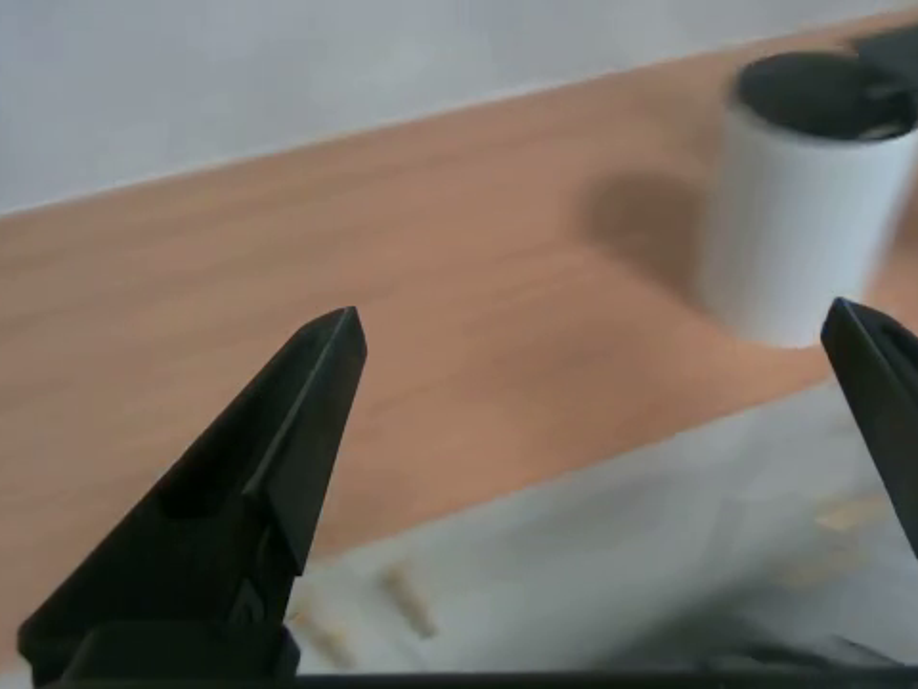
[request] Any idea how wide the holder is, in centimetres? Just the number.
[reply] 13.5
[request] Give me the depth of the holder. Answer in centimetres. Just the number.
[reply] 41.8
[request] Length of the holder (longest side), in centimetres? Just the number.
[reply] 22.8
